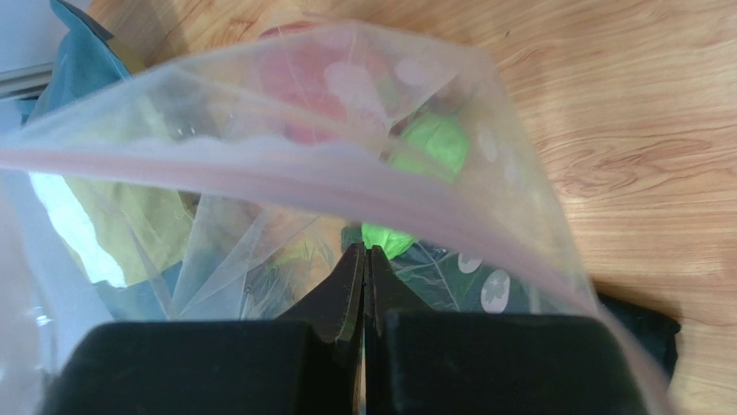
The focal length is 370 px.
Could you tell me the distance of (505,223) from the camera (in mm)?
273

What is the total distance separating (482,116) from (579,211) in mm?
95

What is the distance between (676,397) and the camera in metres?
0.29

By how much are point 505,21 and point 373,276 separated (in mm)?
198

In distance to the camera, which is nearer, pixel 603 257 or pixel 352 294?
pixel 352 294

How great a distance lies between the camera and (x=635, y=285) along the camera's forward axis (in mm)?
264

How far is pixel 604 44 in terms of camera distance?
0.675 ft

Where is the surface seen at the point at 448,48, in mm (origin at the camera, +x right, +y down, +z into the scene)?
(54, -108, 252)

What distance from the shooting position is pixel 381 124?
0.865 ft

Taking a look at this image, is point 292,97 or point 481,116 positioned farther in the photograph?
point 292,97

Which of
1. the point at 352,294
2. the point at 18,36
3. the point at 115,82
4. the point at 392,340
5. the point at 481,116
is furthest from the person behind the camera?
the point at 18,36

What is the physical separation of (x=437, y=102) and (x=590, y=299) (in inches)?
7.25

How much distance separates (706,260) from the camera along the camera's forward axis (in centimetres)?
23.2

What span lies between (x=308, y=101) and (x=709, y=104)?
241 mm

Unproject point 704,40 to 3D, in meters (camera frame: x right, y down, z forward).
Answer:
(0.165, -0.082, 0.183)

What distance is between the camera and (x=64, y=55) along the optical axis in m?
0.37

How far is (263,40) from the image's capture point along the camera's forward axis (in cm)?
32.8

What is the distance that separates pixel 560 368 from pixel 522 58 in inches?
9.47

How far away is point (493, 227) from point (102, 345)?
263 millimetres

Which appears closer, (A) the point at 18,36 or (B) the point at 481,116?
(B) the point at 481,116

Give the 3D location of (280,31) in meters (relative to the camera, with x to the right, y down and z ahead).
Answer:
(-0.076, -0.153, 0.321)

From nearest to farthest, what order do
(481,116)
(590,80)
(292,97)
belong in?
1. (590,80)
2. (481,116)
3. (292,97)

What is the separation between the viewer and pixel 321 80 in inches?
11.24
